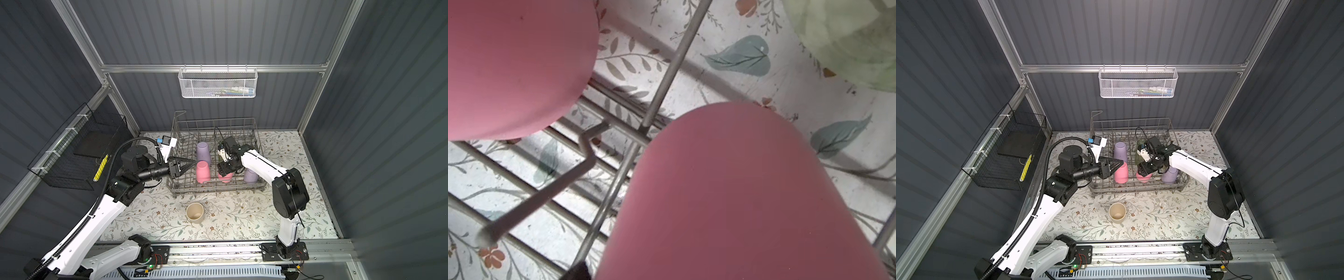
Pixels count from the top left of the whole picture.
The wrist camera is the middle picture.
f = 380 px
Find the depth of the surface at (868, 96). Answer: 16.6 centimeters
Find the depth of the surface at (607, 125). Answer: 21.2 centimeters
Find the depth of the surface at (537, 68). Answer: 12.8 centimeters
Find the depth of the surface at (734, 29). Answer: 18.0 centimeters
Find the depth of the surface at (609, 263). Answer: 8.8 centimeters
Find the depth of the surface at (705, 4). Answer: 15.2 centimeters
